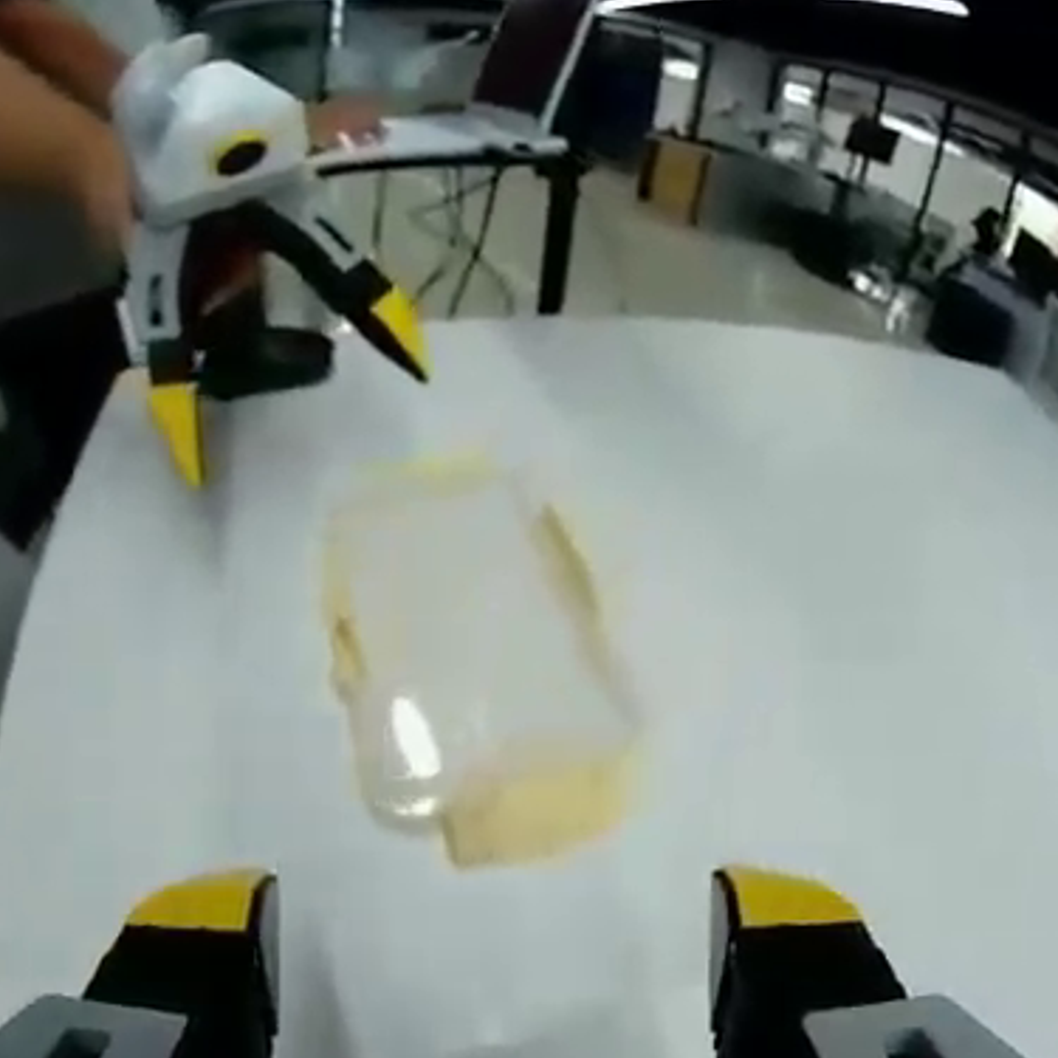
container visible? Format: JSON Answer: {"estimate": true}
